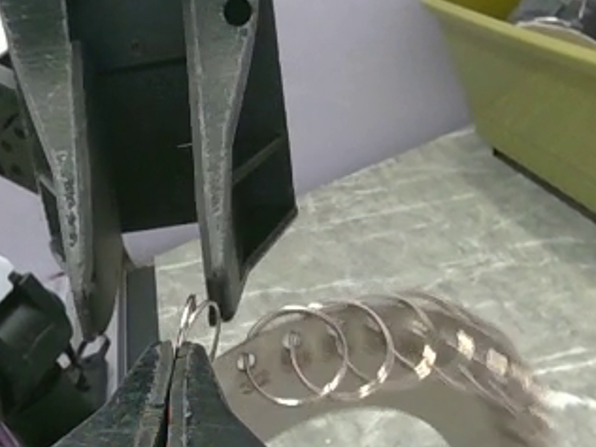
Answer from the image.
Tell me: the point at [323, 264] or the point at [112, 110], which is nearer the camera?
the point at [112, 110]
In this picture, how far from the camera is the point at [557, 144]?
approximately 0.589 m
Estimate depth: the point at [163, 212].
approximately 0.234 m
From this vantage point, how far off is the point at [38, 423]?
approximately 0.534 m
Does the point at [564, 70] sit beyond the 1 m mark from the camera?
no
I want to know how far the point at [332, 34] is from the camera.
approximately 0.784 m
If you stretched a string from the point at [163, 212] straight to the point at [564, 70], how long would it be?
approximately 0.359 m
